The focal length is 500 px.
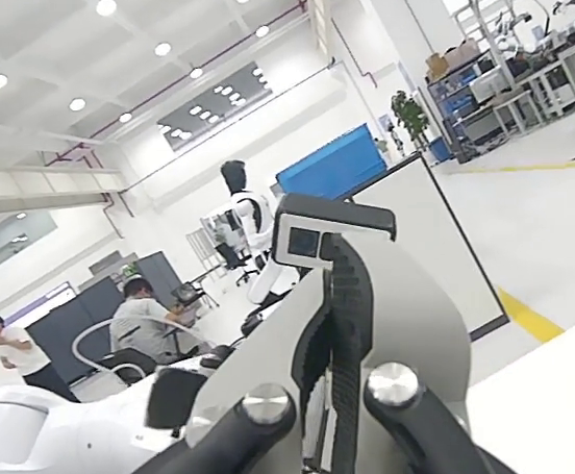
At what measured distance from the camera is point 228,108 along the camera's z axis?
641.4 cm

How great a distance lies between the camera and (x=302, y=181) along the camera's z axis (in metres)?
2.201

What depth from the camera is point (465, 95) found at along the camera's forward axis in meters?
5.400

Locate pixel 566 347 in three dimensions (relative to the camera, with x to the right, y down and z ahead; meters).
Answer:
(0.310, 0.118, 0.526)

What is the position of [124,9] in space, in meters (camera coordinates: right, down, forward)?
(-1.526, -2.186, 4.829)

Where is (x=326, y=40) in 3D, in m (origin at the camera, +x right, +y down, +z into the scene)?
(0.511, -2.399, 6.059)

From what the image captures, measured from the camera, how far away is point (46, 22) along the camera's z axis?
14.537 ft

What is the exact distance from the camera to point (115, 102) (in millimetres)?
6204

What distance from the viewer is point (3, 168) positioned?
5994 millimetres

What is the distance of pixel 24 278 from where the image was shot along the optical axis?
20.031 feet

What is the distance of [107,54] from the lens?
5.339 metres

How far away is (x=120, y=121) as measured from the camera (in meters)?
6.440

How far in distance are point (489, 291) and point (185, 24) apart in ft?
15.519
